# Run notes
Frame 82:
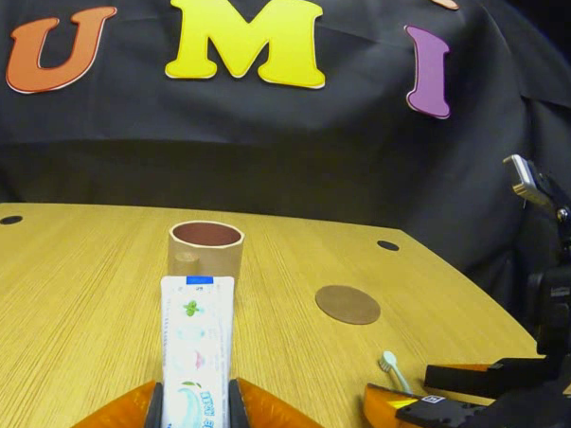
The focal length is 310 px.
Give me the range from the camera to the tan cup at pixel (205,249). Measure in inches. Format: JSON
{"value_in": 10.1}
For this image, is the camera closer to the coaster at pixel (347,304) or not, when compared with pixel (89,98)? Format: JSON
{"value": true}
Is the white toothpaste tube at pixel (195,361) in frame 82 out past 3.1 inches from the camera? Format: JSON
{"value": true}
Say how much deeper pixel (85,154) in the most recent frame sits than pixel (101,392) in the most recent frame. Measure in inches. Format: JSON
{"value_in": 15.5}
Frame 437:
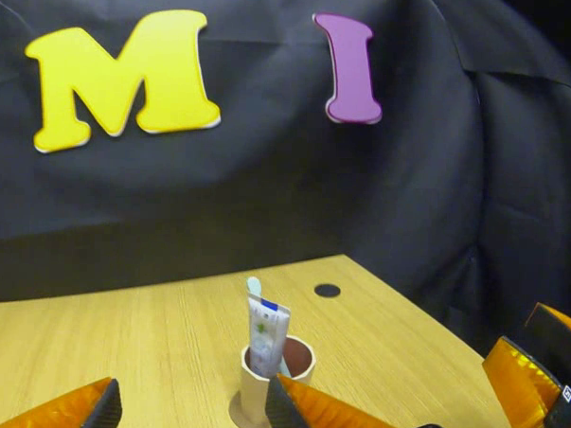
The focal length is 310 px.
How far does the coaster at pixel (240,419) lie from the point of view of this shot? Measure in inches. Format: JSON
{"value_in": 10.7}
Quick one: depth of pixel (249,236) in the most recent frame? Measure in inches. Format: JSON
{"value_in": 21.2}
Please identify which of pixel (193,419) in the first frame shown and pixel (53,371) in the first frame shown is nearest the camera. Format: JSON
{"value": "pixel (193,419) in the first frame shown"}
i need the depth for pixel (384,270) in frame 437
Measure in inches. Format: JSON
{"value_in": 26.4}
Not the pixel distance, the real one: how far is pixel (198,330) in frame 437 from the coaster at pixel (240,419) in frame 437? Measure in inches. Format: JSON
{"value_in": 7.9}
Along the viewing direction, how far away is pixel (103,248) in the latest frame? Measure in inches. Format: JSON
{"value_in": 17.1}
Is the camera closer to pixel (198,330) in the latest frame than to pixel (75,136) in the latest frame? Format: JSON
{"value": false}
